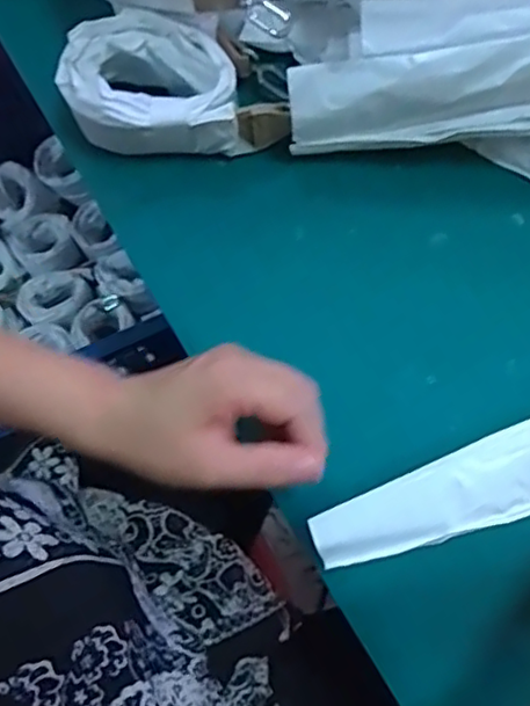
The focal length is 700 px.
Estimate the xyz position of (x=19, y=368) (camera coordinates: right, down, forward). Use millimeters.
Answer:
(-120, 7, 353)

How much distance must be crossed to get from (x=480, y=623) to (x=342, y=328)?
0.205m

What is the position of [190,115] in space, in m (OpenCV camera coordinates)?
(-0.044, -0.143, 0.418)

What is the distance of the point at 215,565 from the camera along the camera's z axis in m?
0.483

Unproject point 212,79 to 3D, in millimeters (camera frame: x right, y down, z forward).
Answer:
(-31, -166, 421)

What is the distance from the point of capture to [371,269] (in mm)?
473

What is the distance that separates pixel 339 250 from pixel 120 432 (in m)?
0.208

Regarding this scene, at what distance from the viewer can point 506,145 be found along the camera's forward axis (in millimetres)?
436

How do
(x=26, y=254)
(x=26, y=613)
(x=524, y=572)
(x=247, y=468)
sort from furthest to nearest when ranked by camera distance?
(x=26, y=254) > (x=524, y=572) > (x=247, y=468) > (x=26, y=613)

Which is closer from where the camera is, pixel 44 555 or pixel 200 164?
pixel 44 555

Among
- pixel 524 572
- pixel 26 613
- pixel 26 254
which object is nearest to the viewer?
pixel 26 613

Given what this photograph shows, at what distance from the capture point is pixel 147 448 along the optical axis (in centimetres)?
34.1

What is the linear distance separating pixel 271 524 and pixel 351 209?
742 millimetres

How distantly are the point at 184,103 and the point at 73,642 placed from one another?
305 millimetres

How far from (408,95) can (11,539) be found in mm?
309

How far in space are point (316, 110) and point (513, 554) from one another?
282 millimetres

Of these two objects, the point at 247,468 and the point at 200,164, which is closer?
the point at 247,468

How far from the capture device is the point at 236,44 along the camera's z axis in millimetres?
445

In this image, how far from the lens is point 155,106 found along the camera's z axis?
420 mm

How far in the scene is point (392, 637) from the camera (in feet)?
1.286

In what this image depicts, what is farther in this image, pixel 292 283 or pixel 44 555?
pixel 292 283

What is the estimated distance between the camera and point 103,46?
16.98 inches

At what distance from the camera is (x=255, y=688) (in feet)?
1.496
